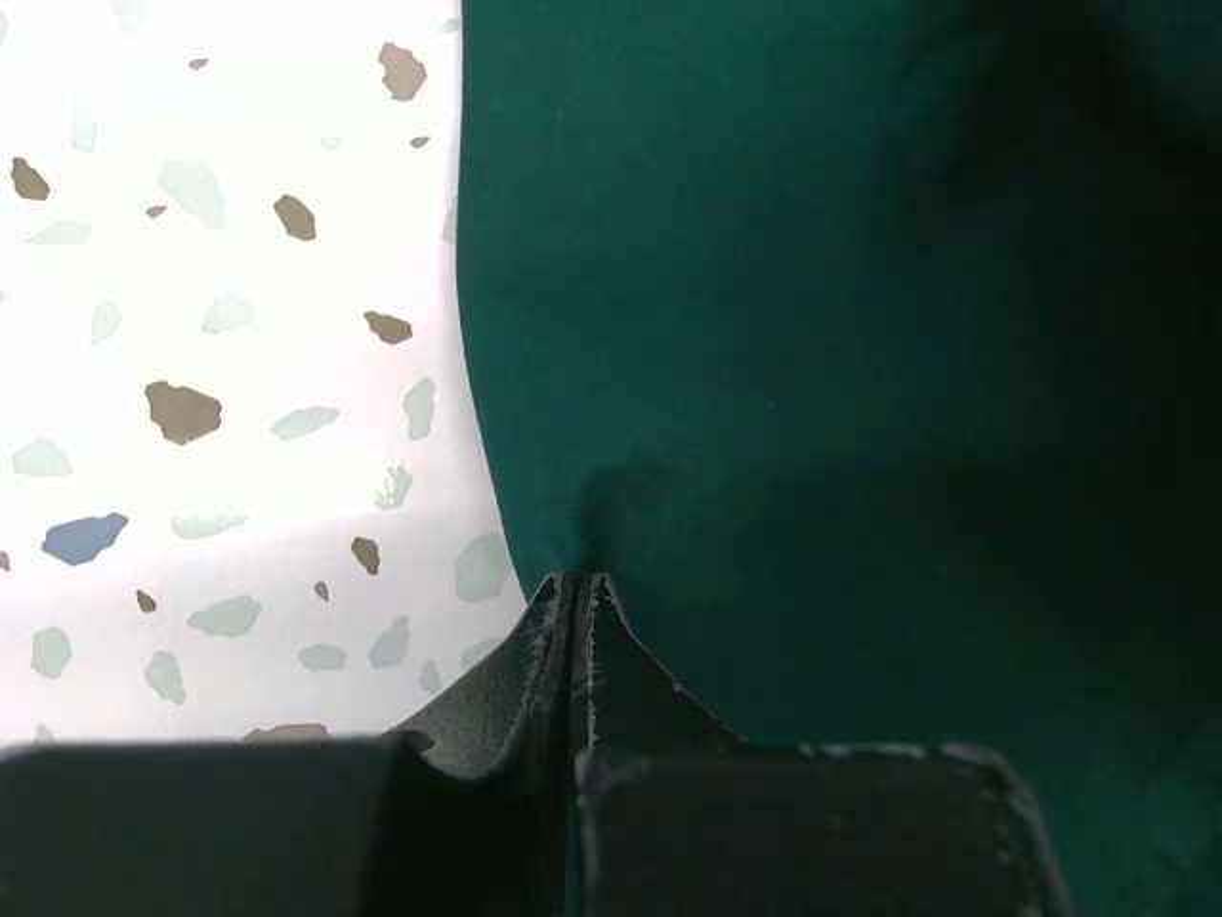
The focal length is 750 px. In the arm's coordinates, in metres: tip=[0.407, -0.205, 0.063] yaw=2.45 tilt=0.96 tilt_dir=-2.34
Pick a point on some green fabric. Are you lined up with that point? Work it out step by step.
Green fabric: pixel (833, 316)
Where the gripper would land if lowered vertically: (571, 579)
Error right in the picture ≈ 0.069 m
Error up in the picture ≈ 0.069 m
Picture right, in the arm's axes = (cos(yaw), sin(yaw)) = (cos(2.45), sin(2.45)) = (-0.770, 0.638)
Picture up, in the arm's axes = (-sin(yaw), cos(yaw)) = (-0.638, -0.770)
Move = error right * picture right + error up * picture up = 0.069 * (-0.770, 0.638) + 0.069 * (-0.638, -0.770) = (-0.097, -0.009) m
New position = tip + move = (0.407, -0.205) + (-0.097, -0.009) = (0.310, -0.214) m
Distance to move = sqrt((-0.097)^2 + (-0.009)^2) = 0.097 m
Lined up (within 0.02 m)? 0.097 >= 0.02, so no
